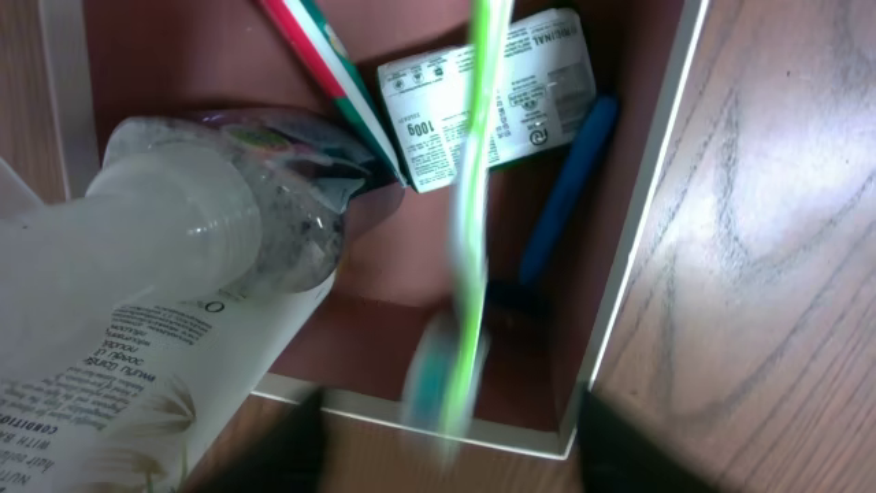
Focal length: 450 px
> How much more forward travel do the fingers need to be level with the container seen at 184,54 in inches? Return JSON.
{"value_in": 6.0}
> Is my end effector aligned on the container seen at 184,54 inside 2 inches? Return JSON.
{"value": false}
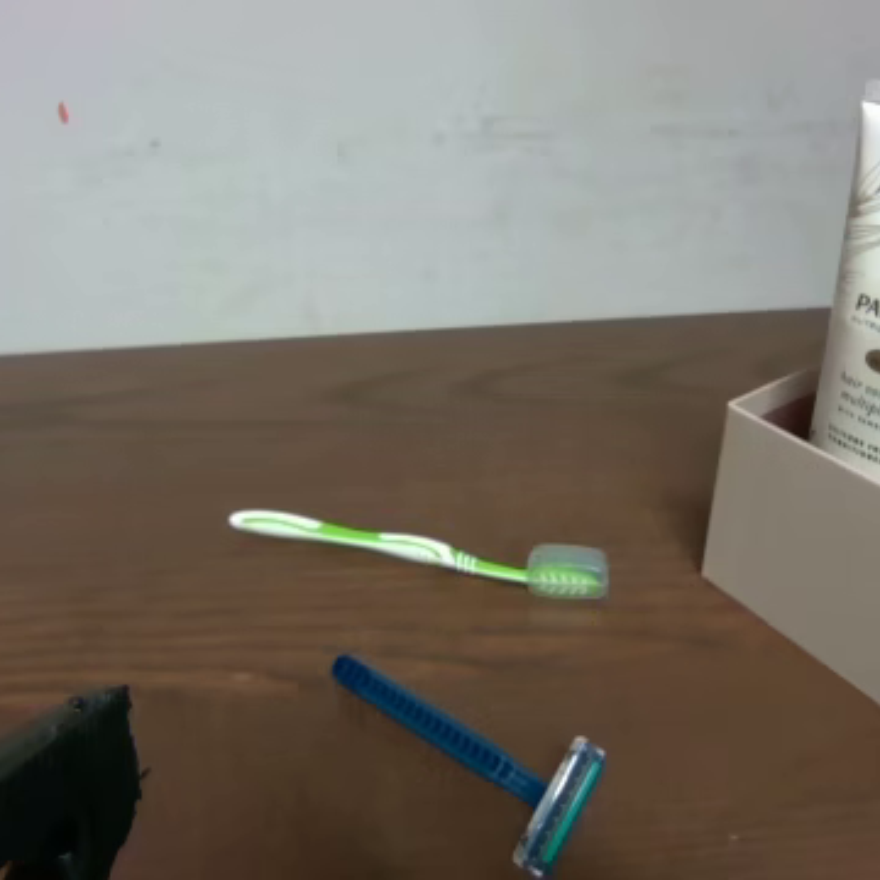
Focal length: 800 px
> How much more forward travel do the fingers need to be level with the blue razor seen at 556,798 in inches? Return JSON.
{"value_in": 4.3}
